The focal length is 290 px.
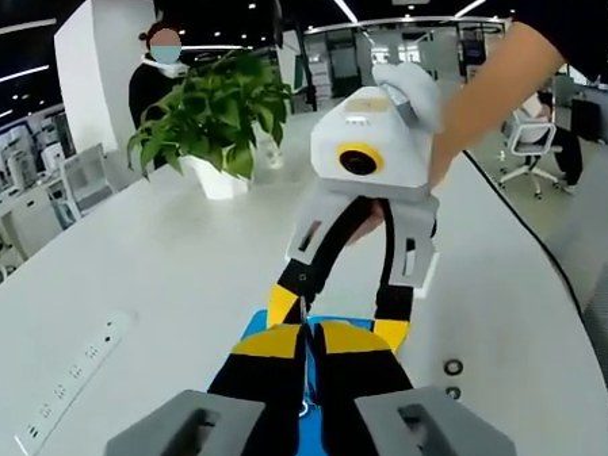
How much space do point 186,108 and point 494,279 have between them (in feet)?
2.01

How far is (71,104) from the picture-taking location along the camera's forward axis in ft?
7.46

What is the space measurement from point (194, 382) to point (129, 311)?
18.4cm

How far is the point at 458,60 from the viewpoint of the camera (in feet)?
15.04

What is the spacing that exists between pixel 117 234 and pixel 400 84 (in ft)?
2.33

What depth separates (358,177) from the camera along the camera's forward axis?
177mm

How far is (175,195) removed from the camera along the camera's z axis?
780 millimetres

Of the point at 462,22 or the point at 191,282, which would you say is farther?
the point at 462,22

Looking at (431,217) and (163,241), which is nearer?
(431,217)

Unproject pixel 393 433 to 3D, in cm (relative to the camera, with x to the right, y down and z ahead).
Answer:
(1.8, 4.4, 4.7)

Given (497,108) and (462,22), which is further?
(462,22)

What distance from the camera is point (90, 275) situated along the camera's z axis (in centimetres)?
46.0

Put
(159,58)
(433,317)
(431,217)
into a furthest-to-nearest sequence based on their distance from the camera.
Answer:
(159,58)
(433,317)
(431,217)

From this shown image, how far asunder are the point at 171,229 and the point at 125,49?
3.02m

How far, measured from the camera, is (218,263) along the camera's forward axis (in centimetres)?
44.8

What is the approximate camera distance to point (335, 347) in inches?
3.74

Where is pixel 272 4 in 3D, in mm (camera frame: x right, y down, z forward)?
(-206, -1404, 1399)

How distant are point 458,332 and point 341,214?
19.0cm

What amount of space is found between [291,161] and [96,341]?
27.88 inches

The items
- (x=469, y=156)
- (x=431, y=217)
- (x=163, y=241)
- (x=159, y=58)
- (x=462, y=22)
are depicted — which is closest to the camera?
(x=431, y=217)

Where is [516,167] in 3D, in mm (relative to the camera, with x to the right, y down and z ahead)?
(1986, -507, 2084)

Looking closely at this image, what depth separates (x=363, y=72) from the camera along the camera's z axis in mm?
5197

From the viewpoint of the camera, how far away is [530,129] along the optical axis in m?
1.42
